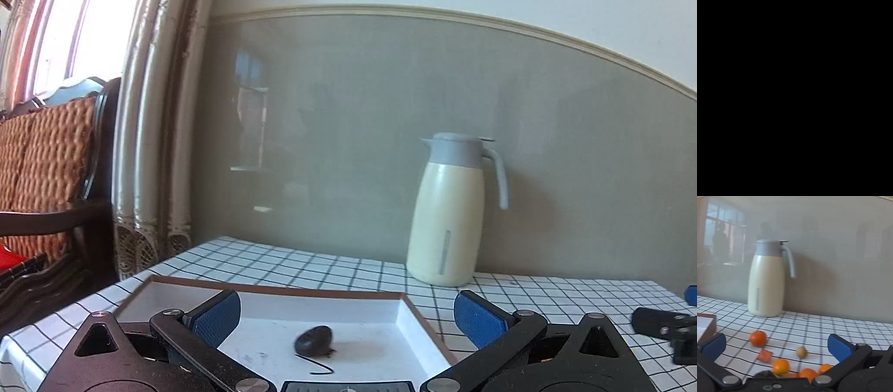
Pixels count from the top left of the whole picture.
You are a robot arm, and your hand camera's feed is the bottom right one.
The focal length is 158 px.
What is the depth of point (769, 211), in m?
0.611
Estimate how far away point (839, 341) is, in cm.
11.4
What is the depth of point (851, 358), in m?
0.072
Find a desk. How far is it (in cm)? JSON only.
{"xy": [844, 329], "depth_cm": 51.0}
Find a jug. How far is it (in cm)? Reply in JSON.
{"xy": [766, 281], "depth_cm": 53.8}
